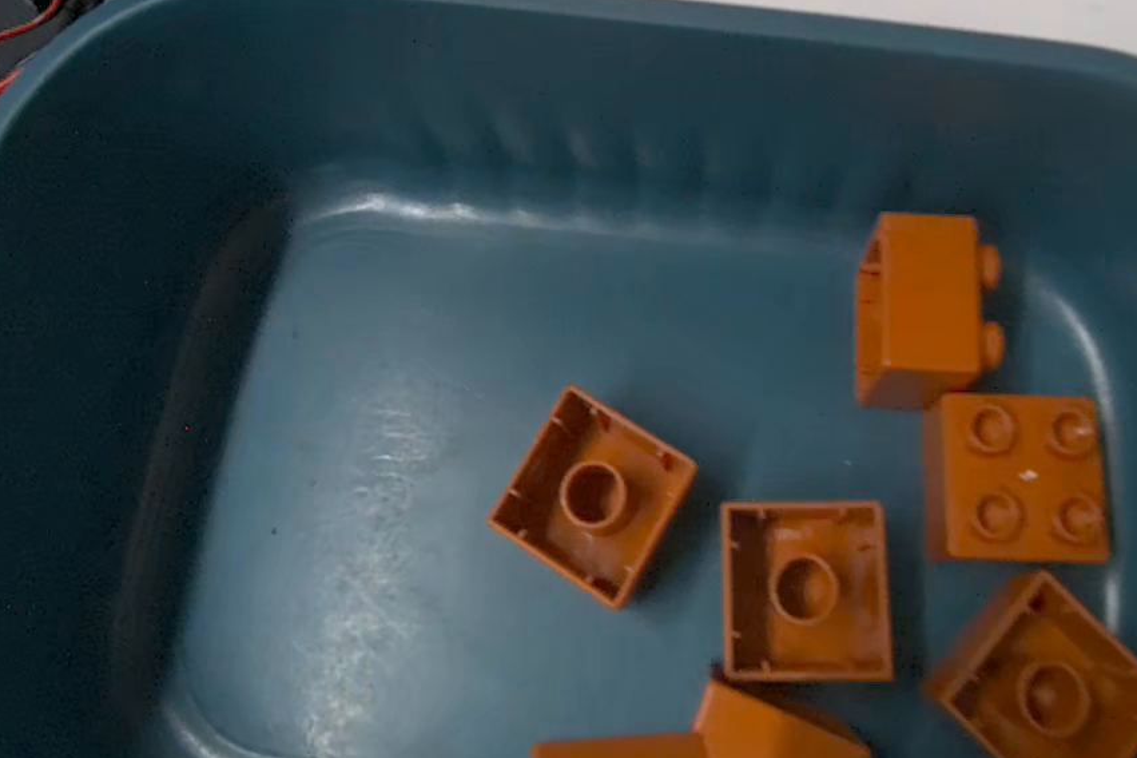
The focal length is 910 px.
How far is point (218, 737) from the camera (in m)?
0.195
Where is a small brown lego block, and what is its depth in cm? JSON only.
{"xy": [601, 483], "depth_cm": 19.3}
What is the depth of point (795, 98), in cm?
17.6
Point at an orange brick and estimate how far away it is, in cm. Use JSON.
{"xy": [1046, 689], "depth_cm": 17.7}
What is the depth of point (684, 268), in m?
0.217
